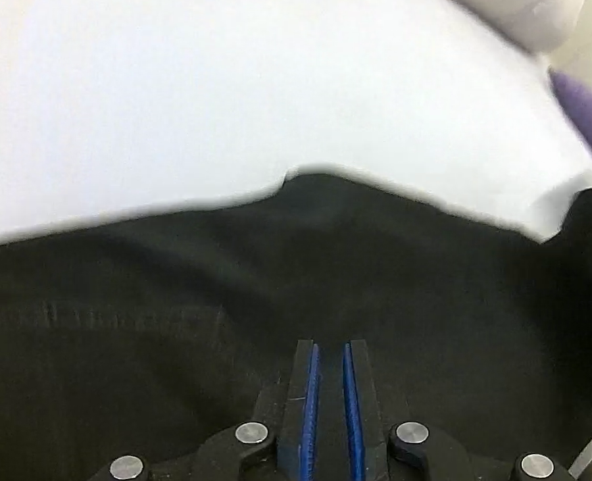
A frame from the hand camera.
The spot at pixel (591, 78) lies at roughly 1769 millimeters from the camera.
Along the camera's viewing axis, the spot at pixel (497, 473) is 65 millimeters out.
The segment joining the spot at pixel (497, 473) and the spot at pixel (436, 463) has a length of 15 millimeters.
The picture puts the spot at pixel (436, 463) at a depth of 65 millimeters.
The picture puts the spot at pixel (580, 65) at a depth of 1803 millimeters.
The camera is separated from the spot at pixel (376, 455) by 72 millimeters.
